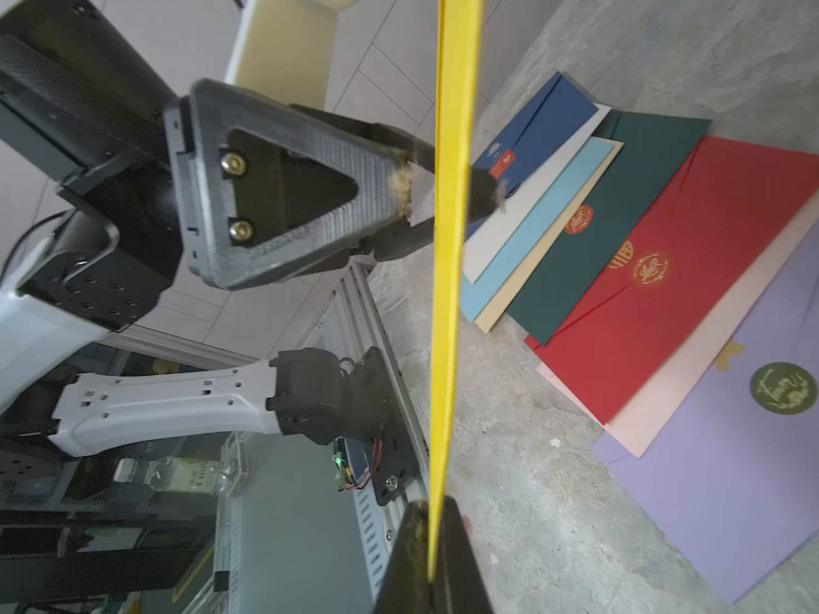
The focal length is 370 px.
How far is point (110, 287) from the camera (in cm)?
23.1
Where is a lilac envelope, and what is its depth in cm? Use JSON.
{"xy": [743, 477], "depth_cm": 22.9}
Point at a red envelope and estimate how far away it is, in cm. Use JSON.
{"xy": [739, 187], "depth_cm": 28.2}
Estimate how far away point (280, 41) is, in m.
0.176
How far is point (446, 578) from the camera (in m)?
0.067
